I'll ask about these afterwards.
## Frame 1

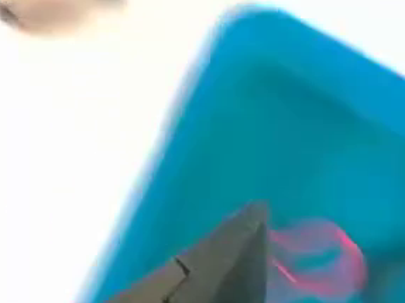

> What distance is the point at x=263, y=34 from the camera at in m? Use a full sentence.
The point at x=263, y=34 appears at a camera distance of 0.180 m.
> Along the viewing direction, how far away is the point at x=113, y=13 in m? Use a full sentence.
As far as I can tell, the point at x=113, y=13 is 0.227 m from the camera.
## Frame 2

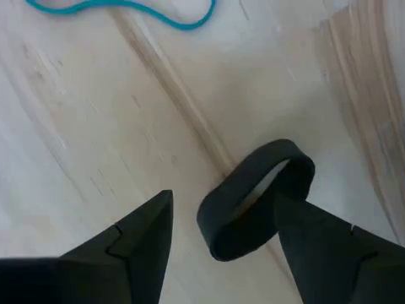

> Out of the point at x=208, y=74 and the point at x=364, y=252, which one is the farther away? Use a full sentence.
Checking the point at x=208, y=74 against the point at x=364, y=252, the farther from the camera turns out to be the point at x=208, y=74.
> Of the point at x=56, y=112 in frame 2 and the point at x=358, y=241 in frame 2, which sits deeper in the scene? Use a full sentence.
Seen from the camera, of the point at x=56, y=112 in frame 2 and the point at x=358, y=241 in frame 2 the further one is the point at x=56, y=112 in frame 2.
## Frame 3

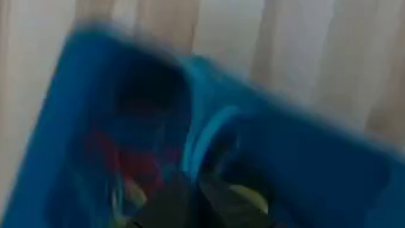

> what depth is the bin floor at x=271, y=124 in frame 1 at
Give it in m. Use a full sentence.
The bin floor at x=271, y=124 in frame 1 has a depth from the camera of 0.226 m.
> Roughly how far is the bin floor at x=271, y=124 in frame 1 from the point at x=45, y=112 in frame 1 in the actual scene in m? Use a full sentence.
The distance of the bin floor at x=271, y=124 in frame 1 from the point at x=45, y=112 in frame 1 is about 0.105 m.
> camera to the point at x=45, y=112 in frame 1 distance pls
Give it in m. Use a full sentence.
As far as I can tell, the point at x=45, y=112 in frame 1 is 0.230 m from the camera.
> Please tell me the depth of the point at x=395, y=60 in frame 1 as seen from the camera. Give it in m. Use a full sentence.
The point at x=395, y=60 in frame 1 lies at roughly 0.224 m from the camera.
